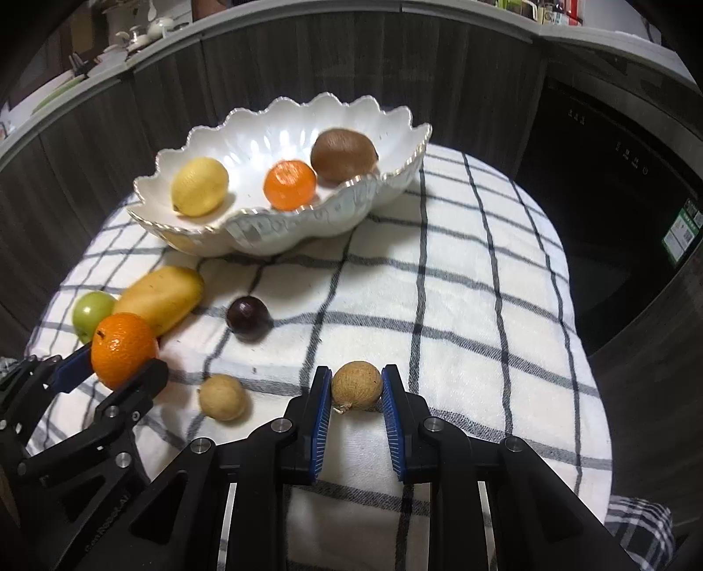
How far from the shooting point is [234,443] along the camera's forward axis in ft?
0.236

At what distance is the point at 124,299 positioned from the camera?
140 mm

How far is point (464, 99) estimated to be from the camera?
55.1cm

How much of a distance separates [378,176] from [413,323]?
0.093 metres

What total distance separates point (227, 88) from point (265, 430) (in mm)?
959

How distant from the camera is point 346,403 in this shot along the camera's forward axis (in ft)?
0.349

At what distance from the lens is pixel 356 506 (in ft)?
0.350

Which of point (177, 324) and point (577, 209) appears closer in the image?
point (177, 324)

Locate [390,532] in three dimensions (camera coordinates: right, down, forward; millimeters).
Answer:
(17, 114, 98)

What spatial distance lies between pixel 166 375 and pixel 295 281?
0.108 m

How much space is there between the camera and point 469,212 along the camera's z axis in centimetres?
23.8

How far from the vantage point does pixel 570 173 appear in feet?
1.310

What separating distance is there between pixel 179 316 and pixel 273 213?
3.95 inches

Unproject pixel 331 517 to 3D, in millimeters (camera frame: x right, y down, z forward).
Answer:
(-12, 106, 103)

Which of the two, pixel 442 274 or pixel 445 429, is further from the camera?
pixel 442 274

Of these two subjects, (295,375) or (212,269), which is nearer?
(295,375)

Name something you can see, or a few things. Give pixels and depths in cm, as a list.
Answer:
- checked cloth [462, 307]: 17.6 cm
- small tan round fruit [356, 385]: 10.7 cm

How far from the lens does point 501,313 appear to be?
0.172 metres
